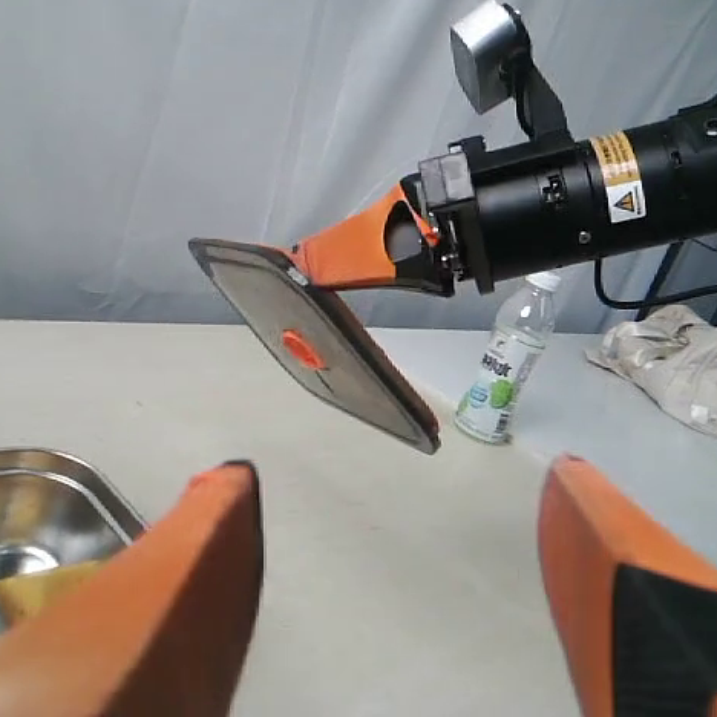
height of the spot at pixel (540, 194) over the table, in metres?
about 0.308 m
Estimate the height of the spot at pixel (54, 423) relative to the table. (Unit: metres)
about 0.000 m
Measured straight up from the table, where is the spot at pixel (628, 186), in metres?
about 0.325 m
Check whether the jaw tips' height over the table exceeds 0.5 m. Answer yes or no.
no
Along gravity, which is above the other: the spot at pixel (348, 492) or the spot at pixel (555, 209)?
the spot at pixel (555, 209)
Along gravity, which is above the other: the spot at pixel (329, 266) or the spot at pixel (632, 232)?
the spot at pixel (632, 232)
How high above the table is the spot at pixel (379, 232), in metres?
about 0.265 m
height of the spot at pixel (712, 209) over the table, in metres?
about 0.329 m
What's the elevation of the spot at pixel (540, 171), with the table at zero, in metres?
about 0.318 m
